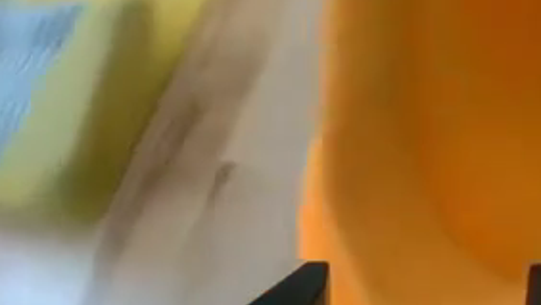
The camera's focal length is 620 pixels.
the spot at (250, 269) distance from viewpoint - 0.27m.
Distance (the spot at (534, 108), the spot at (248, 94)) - 0.15m.
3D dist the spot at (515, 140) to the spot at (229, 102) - 0.16m.
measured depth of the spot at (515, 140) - 0.21m.
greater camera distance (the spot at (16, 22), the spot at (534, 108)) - The spot at (16, 22).
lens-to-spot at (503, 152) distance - 0.21m.
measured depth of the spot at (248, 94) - 0.32m.
